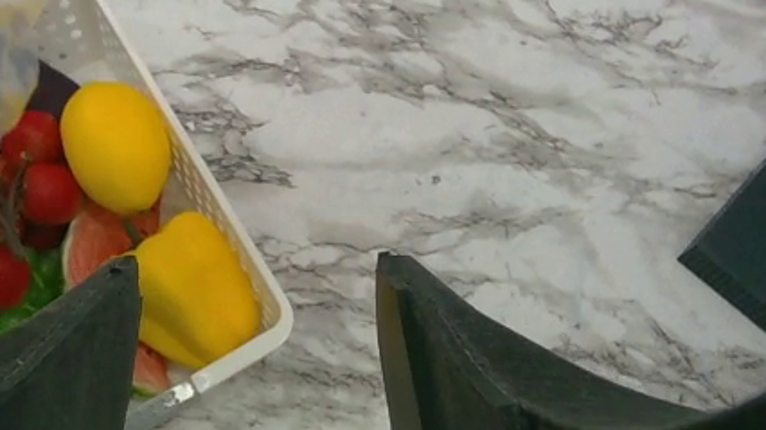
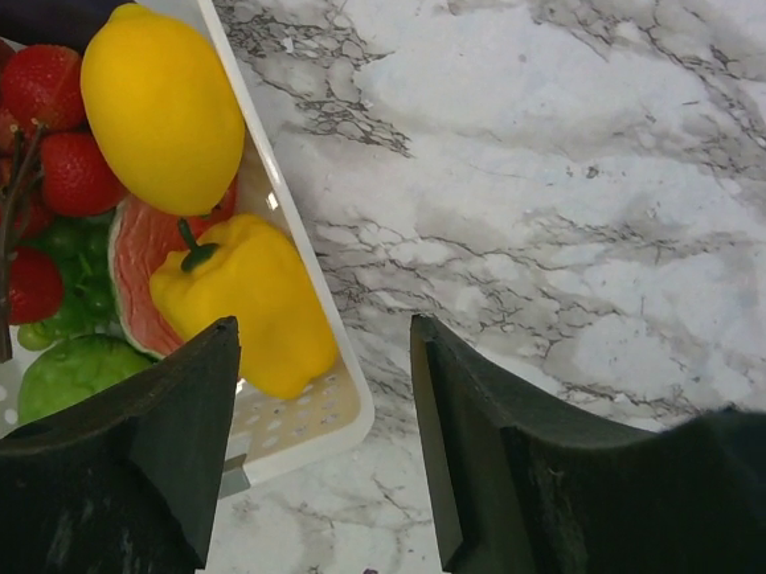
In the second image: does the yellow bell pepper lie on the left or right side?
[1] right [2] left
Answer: [2] left
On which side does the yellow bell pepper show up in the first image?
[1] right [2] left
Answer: [2] left
